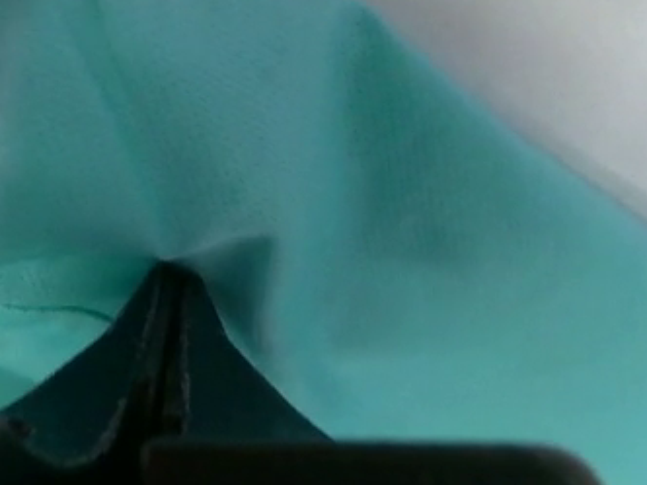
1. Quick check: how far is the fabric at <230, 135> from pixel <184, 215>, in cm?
1.8 centimeters
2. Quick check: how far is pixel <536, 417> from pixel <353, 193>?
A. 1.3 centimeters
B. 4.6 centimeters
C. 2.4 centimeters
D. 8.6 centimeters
D
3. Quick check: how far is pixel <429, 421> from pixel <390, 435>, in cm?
1.0 centimeters
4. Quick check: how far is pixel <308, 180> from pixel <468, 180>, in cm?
3.2 centimeters
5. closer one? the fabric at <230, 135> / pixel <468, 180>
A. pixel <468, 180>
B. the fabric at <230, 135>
B
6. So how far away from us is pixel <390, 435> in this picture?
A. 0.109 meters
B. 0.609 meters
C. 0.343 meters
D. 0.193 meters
D
